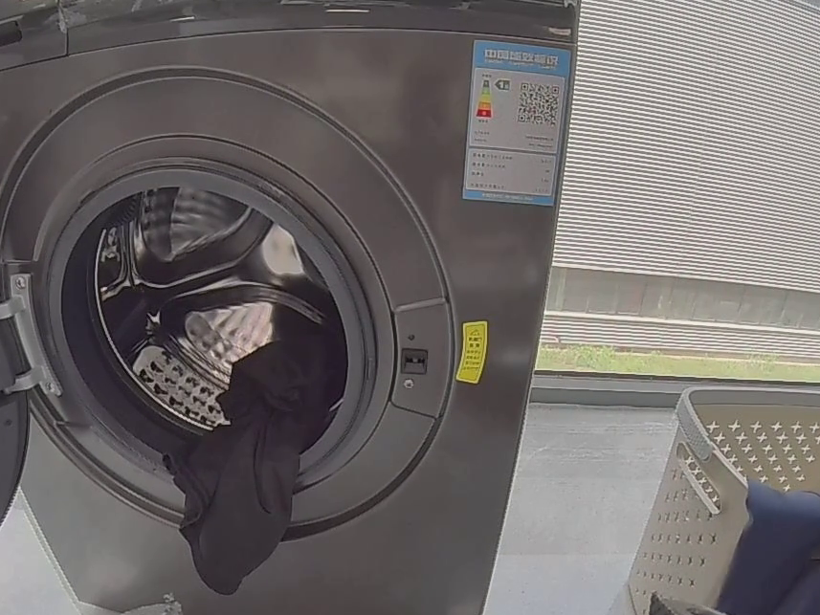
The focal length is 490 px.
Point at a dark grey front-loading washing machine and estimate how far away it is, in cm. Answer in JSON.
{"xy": [217, 117], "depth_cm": 32.7}
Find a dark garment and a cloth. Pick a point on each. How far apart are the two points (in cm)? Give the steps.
Dark garment: pixel (236, 474), depth: about 45.7 cm
Cloth: pixel (785, 591), depth: about 42.8 cm
Difference in the image plane: about 59.7 cm
Depth difference = 45.7 - 42.8 = 2.9 cm
Distance = sqrt(difference in the image plane^2 + depth difference^2) = sqrt(59.7^2 + 2.9^2) = 59.8 cm
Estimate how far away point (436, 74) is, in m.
0.300
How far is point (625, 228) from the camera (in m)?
1.110
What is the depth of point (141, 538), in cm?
53.1
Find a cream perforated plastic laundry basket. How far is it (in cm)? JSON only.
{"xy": [785, 438], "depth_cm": 63.8}
